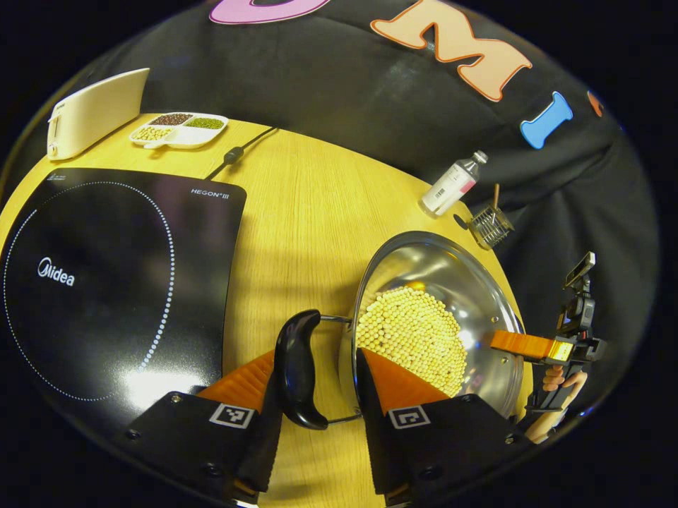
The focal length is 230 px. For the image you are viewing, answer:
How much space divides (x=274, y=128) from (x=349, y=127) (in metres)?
0.157

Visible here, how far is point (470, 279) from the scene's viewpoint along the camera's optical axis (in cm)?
24.4

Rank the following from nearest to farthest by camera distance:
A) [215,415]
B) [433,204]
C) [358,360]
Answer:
1. [215,415]
2. [358,360]
3. [433,204]

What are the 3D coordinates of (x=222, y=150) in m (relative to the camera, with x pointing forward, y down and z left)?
(0.275, -0.180, 0.172)

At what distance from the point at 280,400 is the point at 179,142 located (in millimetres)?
362

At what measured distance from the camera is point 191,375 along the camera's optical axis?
0.276 ft

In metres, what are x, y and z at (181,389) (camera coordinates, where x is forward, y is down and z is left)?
(0.075, 0.081, 0.081)

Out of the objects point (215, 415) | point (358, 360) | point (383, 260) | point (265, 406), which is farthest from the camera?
point (383, 260)

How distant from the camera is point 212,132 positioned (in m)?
0.277

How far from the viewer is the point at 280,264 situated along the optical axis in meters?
0.208

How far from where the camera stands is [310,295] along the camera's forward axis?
203 mm

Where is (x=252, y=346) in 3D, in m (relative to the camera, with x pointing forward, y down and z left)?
(0.150, 0.081, 0.065)

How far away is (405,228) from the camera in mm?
354

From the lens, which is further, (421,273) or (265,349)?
(421,273)

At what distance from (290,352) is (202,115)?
47.2 cm

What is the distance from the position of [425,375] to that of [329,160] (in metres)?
0.403

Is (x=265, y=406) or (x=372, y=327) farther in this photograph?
(x=372, y=327)

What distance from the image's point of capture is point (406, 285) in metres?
0.243

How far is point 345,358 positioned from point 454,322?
18.3 centimetres

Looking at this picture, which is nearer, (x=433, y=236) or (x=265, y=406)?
(x=265, y=406)

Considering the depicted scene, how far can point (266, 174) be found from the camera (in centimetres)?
28.2

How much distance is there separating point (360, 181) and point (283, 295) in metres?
0.283

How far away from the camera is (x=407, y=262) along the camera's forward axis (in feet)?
0.738
